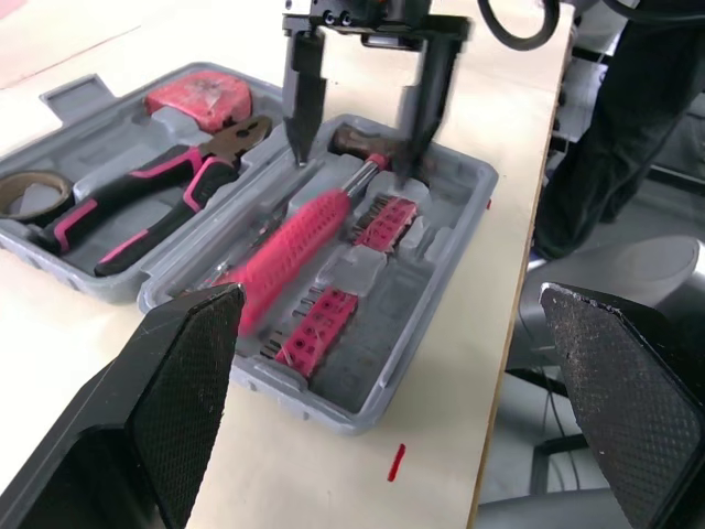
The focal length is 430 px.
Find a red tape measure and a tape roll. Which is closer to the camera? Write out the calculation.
Red tape measure: pixel (204, 88), depth ~ 30.2 cm
Tape roll: pixel (28, 192), depth ~ 23.0 cm
Depths: 23.0 < 30.2
Closer to the camera: tape roll
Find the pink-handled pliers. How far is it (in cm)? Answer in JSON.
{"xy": [160, 179], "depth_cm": 24.4}
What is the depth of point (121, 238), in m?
0.218
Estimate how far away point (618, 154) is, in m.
0.877
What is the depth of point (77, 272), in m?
0.191
